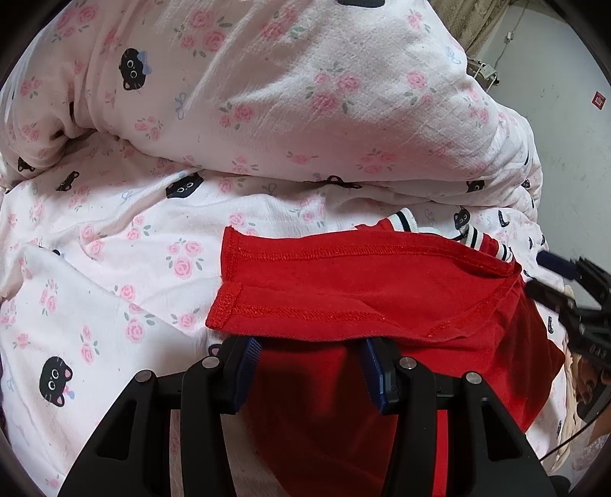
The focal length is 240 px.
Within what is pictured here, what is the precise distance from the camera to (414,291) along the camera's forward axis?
145 mm

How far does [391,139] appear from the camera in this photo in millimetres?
117

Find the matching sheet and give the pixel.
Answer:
(95,267)

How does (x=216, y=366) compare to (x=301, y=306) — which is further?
(x=301, y=306)

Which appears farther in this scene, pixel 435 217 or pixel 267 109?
pixel 435 217

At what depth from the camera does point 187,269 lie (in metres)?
0.133

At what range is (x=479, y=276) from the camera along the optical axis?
17.3cm

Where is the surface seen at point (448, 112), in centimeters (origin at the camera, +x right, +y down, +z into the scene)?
(8.6, -8.8, 10.1)

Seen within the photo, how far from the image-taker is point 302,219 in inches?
6.19

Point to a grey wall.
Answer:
(572, 133)

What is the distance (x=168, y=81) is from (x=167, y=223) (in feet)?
0.319

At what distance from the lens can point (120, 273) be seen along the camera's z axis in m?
0.117

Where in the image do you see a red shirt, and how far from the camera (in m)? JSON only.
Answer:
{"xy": [367, 282], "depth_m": 0.141}

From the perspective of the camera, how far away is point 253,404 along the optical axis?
0.100 meters

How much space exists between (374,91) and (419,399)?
13.7 centimetres

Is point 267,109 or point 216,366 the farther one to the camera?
point 267,109

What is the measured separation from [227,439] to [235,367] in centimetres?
4.6

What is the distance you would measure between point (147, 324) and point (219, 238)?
0.243 ft

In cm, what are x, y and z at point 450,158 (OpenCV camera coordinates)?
(9.9, -6.8, 12.7)

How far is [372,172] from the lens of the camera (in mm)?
151

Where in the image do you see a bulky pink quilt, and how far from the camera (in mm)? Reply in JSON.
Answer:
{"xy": [290, 95], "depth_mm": 101}
